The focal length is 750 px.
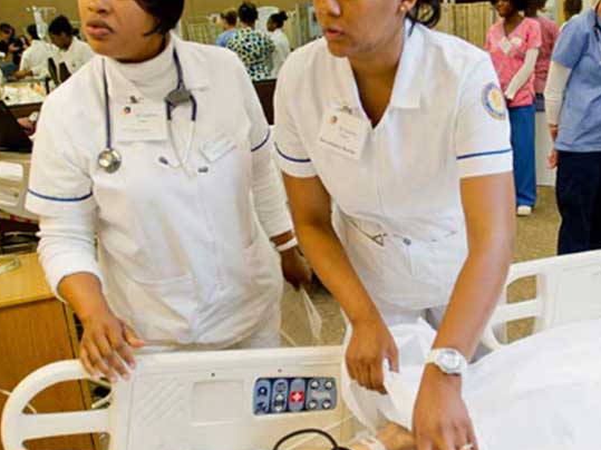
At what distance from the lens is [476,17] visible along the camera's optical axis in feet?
21.7

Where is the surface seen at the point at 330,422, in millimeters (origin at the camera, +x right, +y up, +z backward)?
(65, -415, -1556)

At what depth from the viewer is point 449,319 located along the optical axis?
4.17 ft

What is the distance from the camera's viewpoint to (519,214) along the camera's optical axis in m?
5.18

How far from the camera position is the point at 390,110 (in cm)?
144

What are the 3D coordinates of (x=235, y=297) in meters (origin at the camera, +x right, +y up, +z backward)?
(-0.14, -0.17, -1.73)

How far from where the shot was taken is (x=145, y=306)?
168 centimetres

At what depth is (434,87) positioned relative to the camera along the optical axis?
4.67ft

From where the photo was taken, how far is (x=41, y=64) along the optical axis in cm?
566

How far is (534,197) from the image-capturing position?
5.34 meters

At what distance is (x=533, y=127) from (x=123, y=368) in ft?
14.9

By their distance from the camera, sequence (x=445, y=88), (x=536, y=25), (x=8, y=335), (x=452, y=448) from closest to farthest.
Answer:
(x=452, y=448) → (x=445, y=88) → (x=8, y=335) → (x=536, y=25)

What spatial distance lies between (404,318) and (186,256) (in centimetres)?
51

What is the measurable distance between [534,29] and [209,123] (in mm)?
4066

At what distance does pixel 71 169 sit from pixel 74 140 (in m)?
0.06

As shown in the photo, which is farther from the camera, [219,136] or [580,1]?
[580,1]

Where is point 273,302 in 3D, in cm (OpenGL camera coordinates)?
(-6, -19, -182)

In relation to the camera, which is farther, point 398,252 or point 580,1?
point 580,1

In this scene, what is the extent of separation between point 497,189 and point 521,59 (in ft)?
13.6

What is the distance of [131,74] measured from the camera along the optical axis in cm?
159

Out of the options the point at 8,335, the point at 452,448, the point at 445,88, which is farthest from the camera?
the point at 8,335

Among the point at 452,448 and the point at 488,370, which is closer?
the point at 452,448

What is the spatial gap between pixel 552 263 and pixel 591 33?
2084 mm
